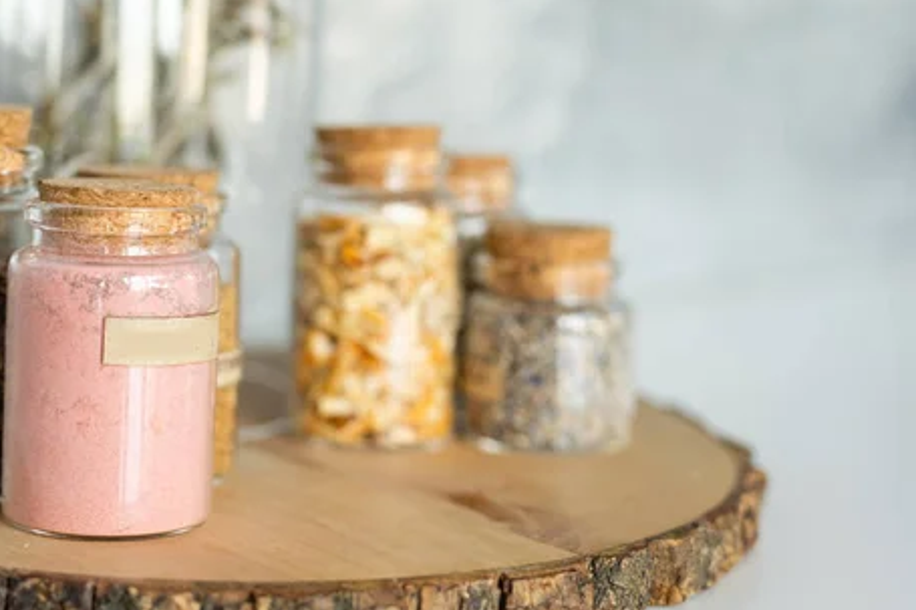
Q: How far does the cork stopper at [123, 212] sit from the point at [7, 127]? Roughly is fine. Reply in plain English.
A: Around 6 cm.
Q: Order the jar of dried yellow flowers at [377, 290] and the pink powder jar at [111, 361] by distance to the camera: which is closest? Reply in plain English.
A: The pink powder jar is nearer.
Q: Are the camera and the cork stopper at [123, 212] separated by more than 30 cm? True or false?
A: true
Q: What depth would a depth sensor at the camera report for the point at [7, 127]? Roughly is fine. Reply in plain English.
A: Roughly 64 cm from the viewpoint.
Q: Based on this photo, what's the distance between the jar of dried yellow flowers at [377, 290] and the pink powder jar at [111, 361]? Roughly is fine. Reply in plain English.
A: About 14 cm, straight-line.
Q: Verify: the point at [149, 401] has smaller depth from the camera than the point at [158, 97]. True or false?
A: true
